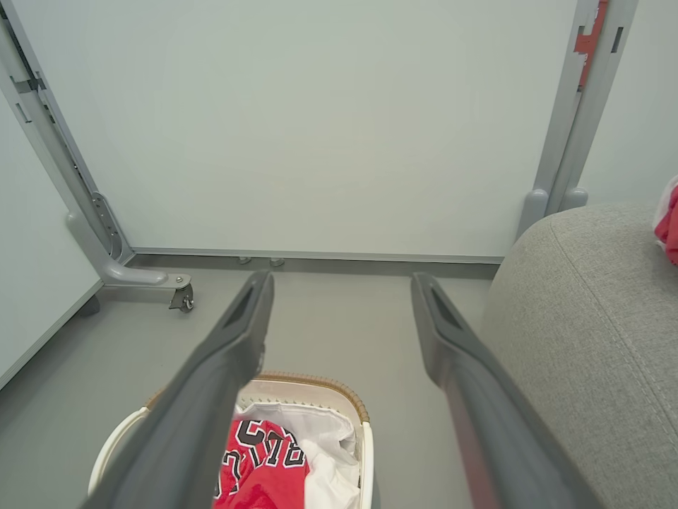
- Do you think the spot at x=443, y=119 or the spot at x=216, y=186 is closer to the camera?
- The spot at x=443, y=119 is the nearer one.
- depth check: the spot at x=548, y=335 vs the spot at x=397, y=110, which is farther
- It's the spot at x=397, y=110.
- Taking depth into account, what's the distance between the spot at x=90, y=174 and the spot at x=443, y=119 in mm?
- roughly 777 mm
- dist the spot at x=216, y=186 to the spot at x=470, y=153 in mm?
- Approximately 521 mm.
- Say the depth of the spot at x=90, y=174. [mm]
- The depth is 773 mm.
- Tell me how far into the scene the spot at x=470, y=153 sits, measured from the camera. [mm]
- I'd estimate 634 mm.
